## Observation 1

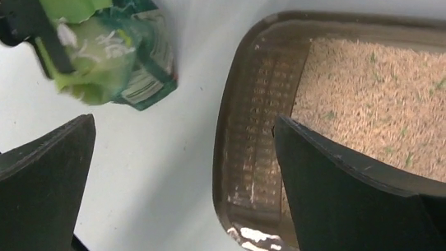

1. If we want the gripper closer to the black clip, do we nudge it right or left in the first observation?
left
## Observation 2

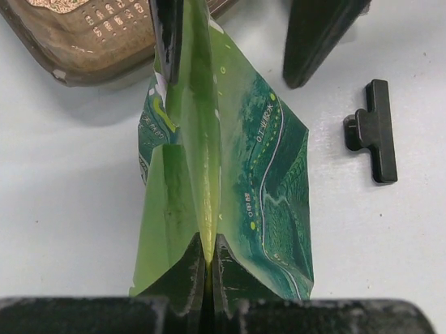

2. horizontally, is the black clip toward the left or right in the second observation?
right
